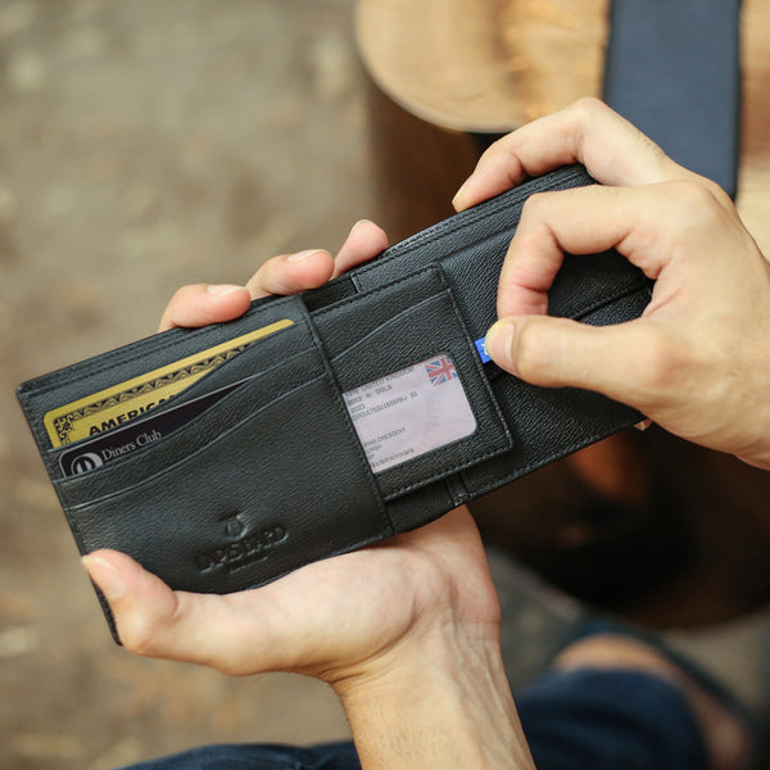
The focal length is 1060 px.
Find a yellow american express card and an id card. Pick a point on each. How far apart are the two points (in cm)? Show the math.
Yellow american express card: pixel (143, 390), depth ≈ 33.4 cm
Id card: pixel (411, 412), depth ≈ 34.2 cm
Offset across the image ≈ 8.5 cm
Depth offset = 34.2 − 33.4 = 0.8 cm
Straight-line distance = √(offset across the image² + depth offset²) = √(8.5² + 0.8²) = 8.5 cm
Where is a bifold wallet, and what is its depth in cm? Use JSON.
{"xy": [321, 412], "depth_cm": 33.6}
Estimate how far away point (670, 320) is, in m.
0.33
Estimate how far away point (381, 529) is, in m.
0.34
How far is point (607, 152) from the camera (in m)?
0.35
